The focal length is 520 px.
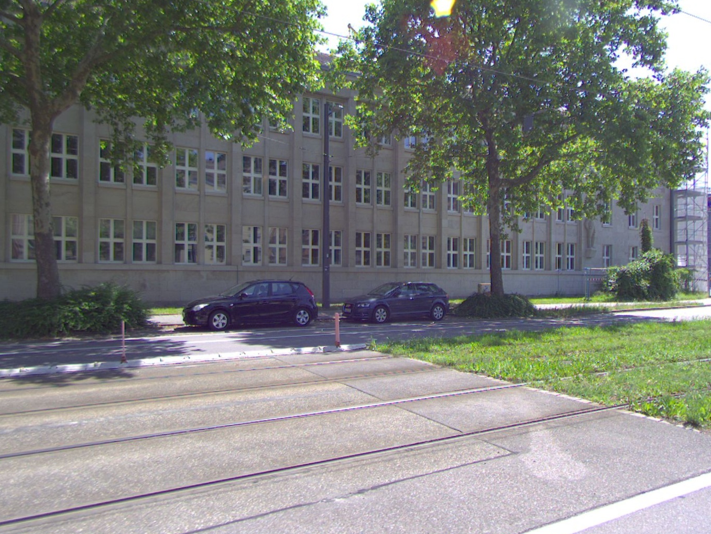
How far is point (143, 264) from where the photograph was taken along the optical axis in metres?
23.9

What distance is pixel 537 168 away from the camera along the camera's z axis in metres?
27.2

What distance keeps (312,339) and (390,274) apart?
18.7 meters

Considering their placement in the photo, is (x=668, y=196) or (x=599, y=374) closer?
(x=599, y=374)

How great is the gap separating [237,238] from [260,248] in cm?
144

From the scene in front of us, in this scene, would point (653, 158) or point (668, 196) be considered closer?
point (653, 158)

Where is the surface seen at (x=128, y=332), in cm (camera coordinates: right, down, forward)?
(-623, 173, 1420)

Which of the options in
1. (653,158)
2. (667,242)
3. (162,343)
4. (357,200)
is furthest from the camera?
(667,242)

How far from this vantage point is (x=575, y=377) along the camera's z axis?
7.29m

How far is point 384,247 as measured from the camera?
30.9 metres

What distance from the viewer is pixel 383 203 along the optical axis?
30.9 m

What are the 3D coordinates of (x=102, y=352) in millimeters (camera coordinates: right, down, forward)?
(-4972, 1619, 10199)

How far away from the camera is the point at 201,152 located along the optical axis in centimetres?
2567

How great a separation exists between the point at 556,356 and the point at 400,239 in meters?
21.9

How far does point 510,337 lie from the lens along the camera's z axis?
11861 millimetres

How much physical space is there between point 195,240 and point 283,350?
1693 centimetres

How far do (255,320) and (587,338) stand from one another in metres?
9.47

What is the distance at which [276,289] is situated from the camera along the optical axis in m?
17.7

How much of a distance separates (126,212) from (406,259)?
52.2 ft

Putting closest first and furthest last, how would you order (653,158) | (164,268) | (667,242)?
(653,158), (164,268), (667,242)

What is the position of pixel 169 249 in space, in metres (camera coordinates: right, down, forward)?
(-8.85, -0.81, 24.71)

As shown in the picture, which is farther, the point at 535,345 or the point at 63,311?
the point at 63,311

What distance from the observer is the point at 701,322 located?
15.6 m
